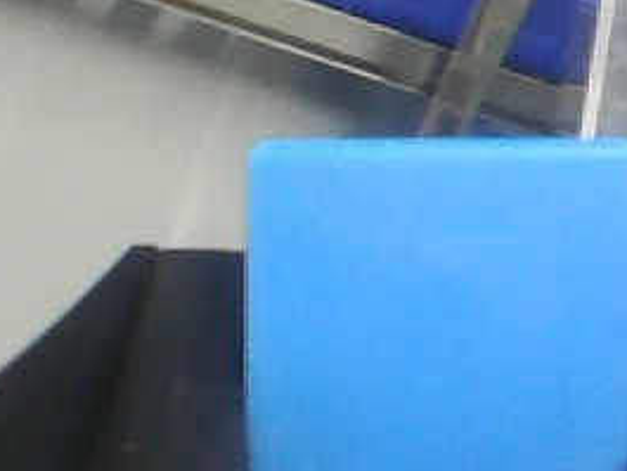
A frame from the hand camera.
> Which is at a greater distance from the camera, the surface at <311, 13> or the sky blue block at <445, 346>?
The surface at <311, 13>.
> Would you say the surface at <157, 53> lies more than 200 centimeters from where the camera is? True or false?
False.
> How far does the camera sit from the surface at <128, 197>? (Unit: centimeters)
Close to 117.6 centimeters.
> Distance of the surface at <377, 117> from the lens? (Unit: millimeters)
Looks like 1256 millimeters.
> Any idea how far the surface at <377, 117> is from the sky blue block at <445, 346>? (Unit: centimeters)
About 116.3 centimeters.
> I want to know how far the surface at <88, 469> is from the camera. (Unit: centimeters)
It's about 8.7 centimeters away.
